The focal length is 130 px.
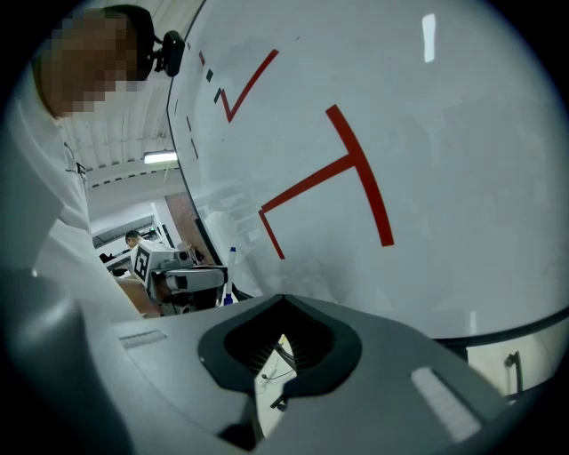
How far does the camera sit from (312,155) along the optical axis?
0.113m

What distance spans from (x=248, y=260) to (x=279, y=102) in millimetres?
282

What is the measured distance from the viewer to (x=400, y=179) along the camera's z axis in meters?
0.076

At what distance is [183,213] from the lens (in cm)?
436.1

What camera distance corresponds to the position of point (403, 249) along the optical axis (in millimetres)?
90

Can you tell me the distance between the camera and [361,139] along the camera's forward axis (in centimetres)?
8.2

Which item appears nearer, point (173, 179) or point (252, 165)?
point (252, 165)

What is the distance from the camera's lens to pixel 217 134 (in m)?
0.194

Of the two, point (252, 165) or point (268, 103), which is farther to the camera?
point (252, 165)

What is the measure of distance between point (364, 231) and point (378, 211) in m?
0.022

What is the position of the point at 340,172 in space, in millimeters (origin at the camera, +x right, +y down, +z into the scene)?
(47, -45, 103)

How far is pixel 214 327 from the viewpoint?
5.0 centimetres

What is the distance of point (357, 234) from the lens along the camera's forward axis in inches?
4.47

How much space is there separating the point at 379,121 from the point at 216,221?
0.369 m

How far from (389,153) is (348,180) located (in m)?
0.038

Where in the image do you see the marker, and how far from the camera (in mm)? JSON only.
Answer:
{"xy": [230, 269], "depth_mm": 193}

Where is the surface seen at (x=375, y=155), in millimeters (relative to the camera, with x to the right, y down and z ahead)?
(66, -52, 81)

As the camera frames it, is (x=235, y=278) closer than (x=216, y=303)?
No
